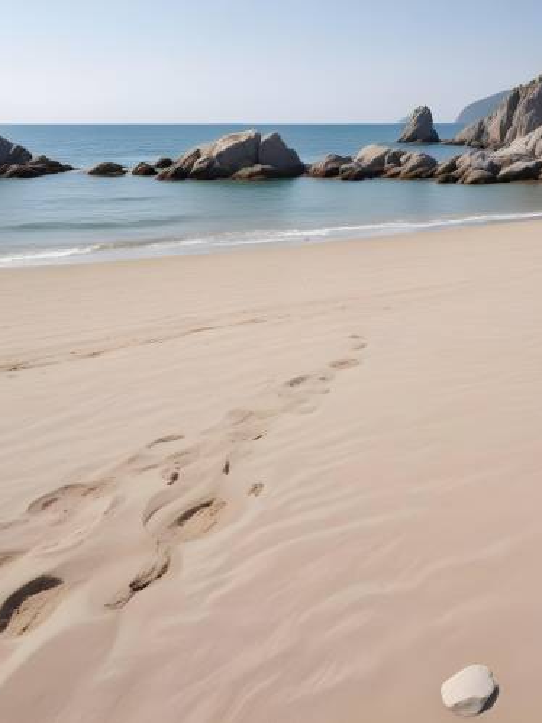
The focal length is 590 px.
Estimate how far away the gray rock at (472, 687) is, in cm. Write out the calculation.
Edge pixels: (439, 689), (498, 689)
Real size: about 17.5 cm
Size in the image = 498 - 439 = 59 px
Depth = focal length * real size / size in the image = 590 * 17.5 / 59 = 175.0 cm
